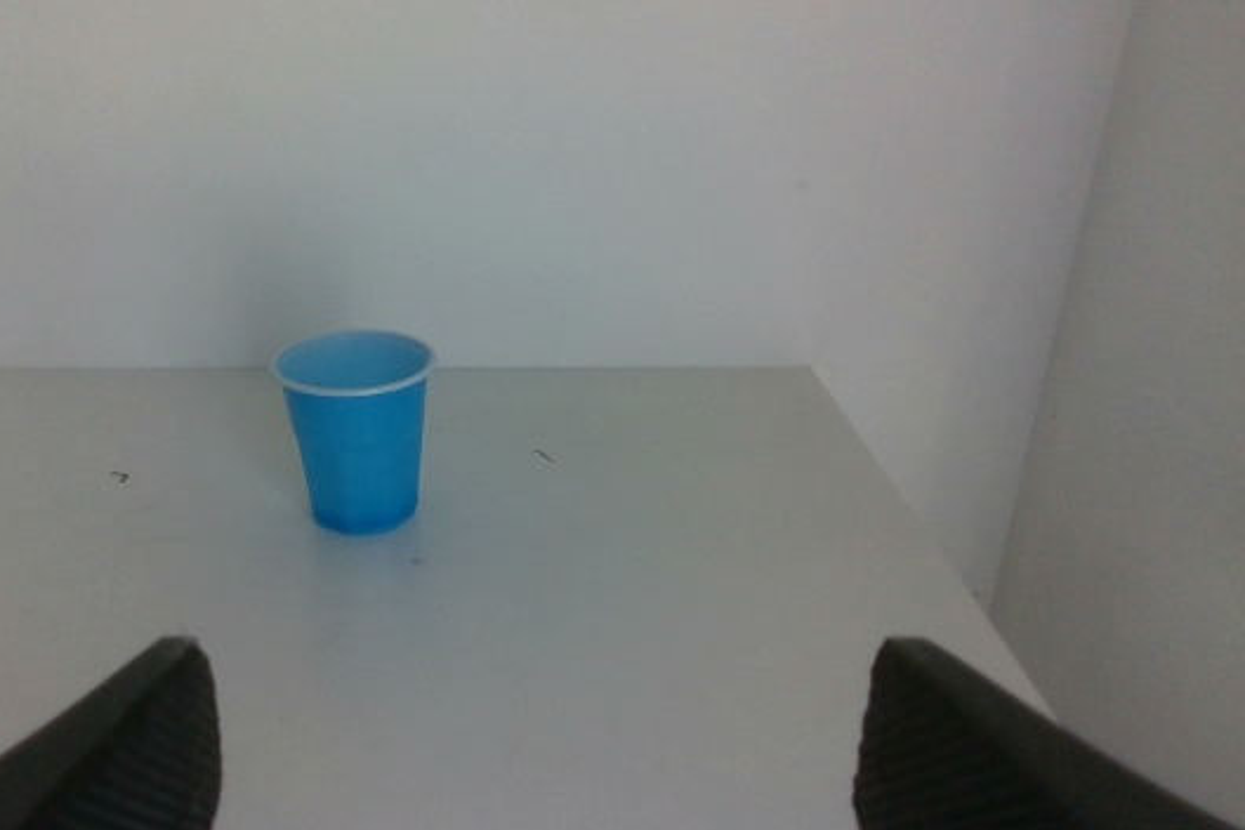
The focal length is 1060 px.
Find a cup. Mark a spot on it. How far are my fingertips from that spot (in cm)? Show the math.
Where the fingertips would meet: at (550, 706), depth ≈ 11.9 cm
Cup: at (361, 444), depth ≈ 45.9 cm
Forward = object depth − fingertip depth = 45.9 − 11.9 = 34.0 cm
Right of the fingertips ≈ -6.2 cm
Down from the fingertips ≈ -2.2 cm
Straight-line distance = √(forward² + right² + down²) = √(34.0² + (-6.2)² + (-2.2)²) = 34.6 cm
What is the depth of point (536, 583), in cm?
44.6
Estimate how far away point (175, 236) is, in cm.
63.4
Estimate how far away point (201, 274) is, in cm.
64.5
